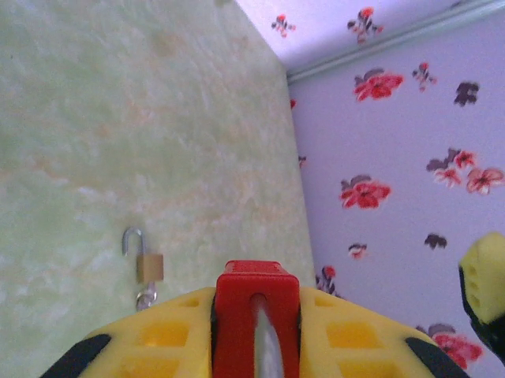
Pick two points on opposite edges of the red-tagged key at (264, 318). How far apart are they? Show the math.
Actual size: about 2.1 cm
Edge pixels: (213, 318), (299, 318)
Size in pixels = 299 - 213 = 86 px
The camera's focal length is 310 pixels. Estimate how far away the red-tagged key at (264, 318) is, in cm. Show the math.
Distance = focal length * actual size / size in pixels = 310 * 2.1 / 86 = 7.6 cm
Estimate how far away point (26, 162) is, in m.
0.208
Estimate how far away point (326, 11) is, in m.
0.675
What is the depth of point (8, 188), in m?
0.195
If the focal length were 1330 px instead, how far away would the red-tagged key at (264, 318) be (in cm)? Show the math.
Distance = focal length * actual size / size in pixels = 1330 * 2.1 / 86 = 32.5 cm
